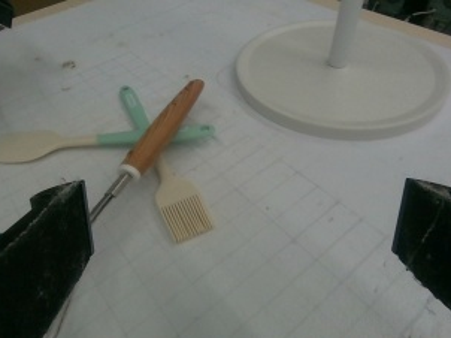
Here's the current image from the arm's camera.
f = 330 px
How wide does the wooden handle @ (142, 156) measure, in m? 0.019 m
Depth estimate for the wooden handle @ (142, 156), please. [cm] 23.4 cm
